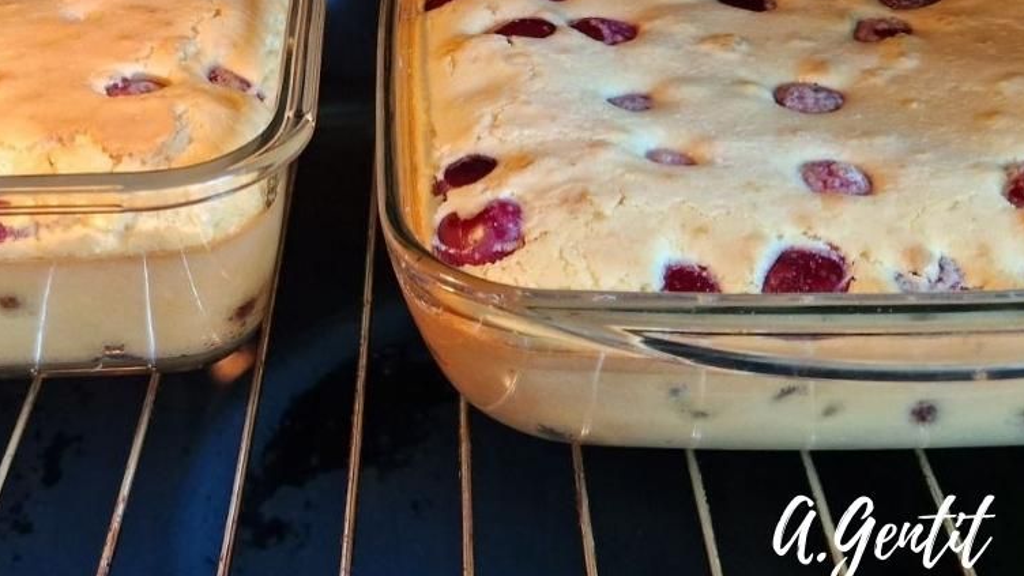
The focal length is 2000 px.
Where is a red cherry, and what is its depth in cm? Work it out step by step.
Pixel: (481, 234)
Endpoints: (435, 249), (523, 221)
Span in the image = sqrt((523 - 435)^2 + (249 - 221)^2) = 92 px
Real span: about 2.2 cm
Distance from the camera = focal length * real span / span in the image = 2000 * 2.2 / 92 = 47.8 cm
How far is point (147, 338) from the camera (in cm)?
51.2
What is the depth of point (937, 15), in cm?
53.7
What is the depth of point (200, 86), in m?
0.522
